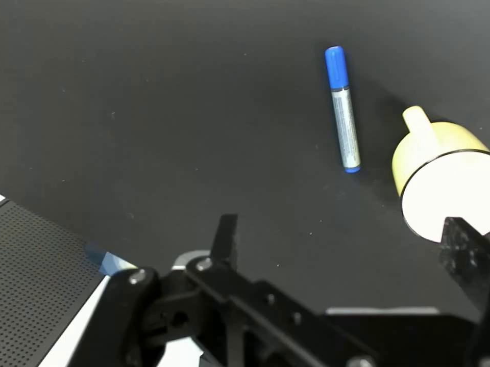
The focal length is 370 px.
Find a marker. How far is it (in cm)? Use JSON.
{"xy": [334, 54], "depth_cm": 34.7}
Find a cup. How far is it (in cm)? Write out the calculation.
Pixel: (455, 179)
Edges: (422, 236), (471, 132)
Apparent span = √((471 - 422)² + (236 - 132)²) = 115 px
Physical span ≈ 10.6 cm
Depth = focal length × physical span / apparent span = 370 × 10.6 / 115 = 34.1 cm
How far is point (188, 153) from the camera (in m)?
0.433
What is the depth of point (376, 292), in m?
0.504
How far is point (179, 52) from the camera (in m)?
0.379
